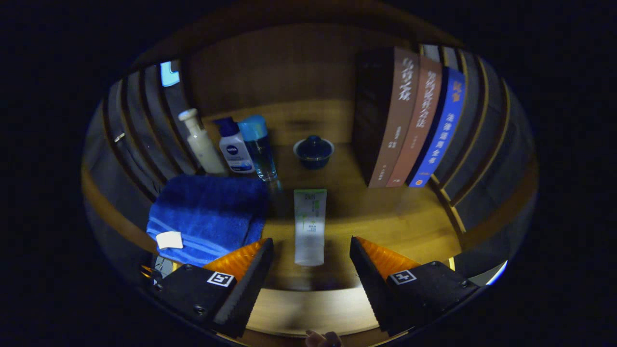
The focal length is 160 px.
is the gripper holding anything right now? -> No, the jaws are open and empty.
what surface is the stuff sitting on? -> It's all on a wooden surface.
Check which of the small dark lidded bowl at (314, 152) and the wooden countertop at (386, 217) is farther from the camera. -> the small dark lidded bowl
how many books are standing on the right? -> There are three books standing there.
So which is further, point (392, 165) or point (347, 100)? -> point (347, 100)
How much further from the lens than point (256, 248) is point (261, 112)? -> 0.163 m
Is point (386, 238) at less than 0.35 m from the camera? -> yes
